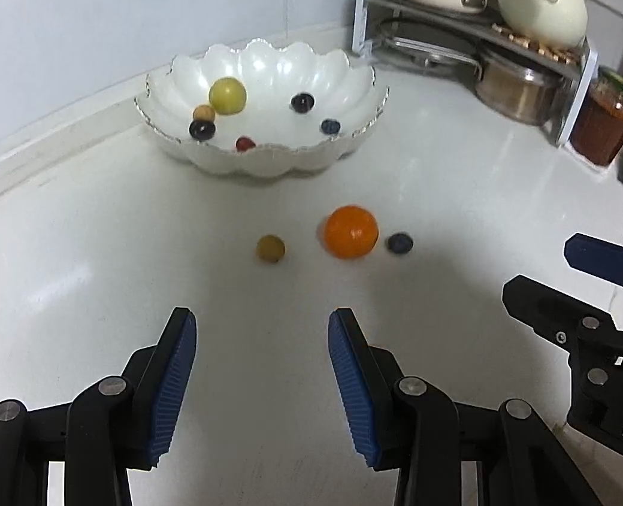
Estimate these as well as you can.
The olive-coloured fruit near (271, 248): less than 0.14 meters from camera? no
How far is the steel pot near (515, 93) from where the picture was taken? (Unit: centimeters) 47.6 centimeters
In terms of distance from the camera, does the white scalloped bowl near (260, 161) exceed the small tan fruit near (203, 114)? no
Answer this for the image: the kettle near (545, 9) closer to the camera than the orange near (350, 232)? no
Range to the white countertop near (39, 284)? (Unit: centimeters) 26.9 centimeters
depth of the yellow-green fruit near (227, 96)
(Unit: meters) 0.418 meters
